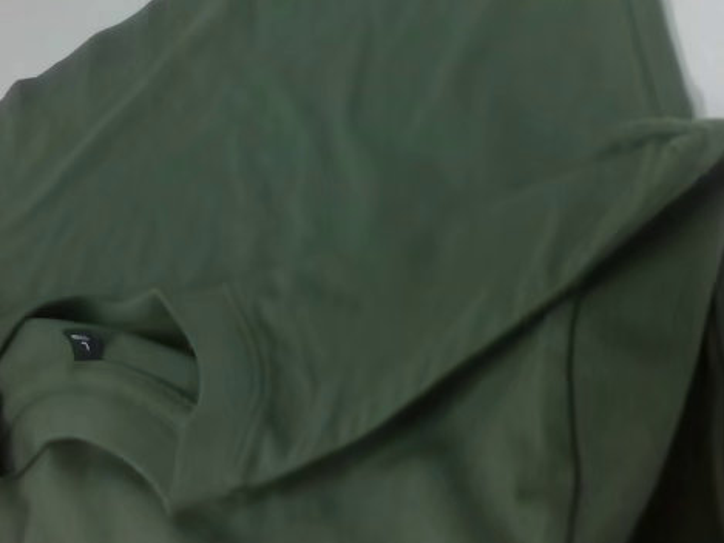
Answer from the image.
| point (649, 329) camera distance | 0.26 m |
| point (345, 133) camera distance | 0.38 m |
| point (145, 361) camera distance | 0.38 m |
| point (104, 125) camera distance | 0.51 m |
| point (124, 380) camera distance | 0.38 m |
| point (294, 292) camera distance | 0.34 m |
